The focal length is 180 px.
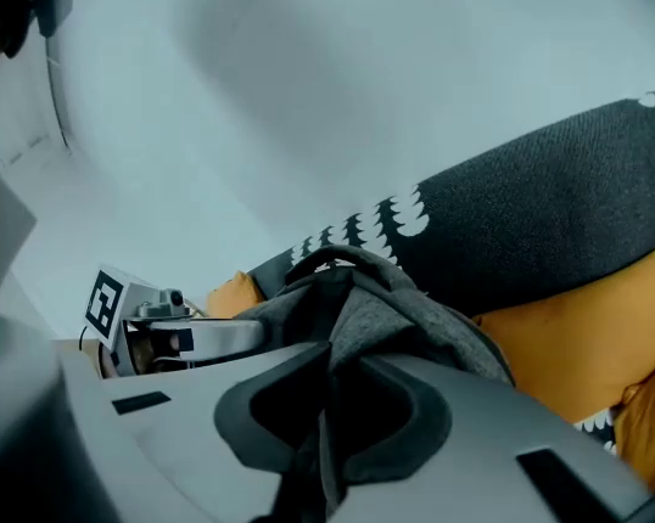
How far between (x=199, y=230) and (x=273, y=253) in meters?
0.326

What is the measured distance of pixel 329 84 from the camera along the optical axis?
19.2 cm

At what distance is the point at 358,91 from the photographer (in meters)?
0.187

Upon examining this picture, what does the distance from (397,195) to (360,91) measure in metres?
0.157

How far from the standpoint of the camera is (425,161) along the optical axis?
0.216 metres

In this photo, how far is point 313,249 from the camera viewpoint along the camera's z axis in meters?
0.372

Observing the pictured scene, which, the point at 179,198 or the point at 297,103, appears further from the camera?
the point at 179,198

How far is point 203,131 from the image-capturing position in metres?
0.310

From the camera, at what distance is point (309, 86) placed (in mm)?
202

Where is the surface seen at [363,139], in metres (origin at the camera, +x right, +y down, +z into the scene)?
(0.050, -0.176, 0.231)

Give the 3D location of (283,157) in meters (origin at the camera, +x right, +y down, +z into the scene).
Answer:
(-0.082, -0.187, 0.301)

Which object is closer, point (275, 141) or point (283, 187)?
point (275, 141)

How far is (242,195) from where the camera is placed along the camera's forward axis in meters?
0.400

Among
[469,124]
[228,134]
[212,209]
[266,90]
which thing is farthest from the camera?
[212,209]

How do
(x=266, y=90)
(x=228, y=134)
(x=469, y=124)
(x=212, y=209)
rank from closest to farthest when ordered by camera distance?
(x=469, y=124)
(x=266, y=90)
(x=228, y=134)
(x=212, y=209)

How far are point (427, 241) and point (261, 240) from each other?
0.411 metres

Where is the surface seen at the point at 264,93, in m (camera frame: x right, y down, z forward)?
(-0.105, -0.269, 0.225)

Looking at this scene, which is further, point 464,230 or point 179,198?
point 179,198

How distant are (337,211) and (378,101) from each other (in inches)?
7.56

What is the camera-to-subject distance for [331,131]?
0.241m

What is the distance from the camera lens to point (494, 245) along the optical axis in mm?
175

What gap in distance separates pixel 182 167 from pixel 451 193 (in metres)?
0.621

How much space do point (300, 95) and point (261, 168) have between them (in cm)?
16.0
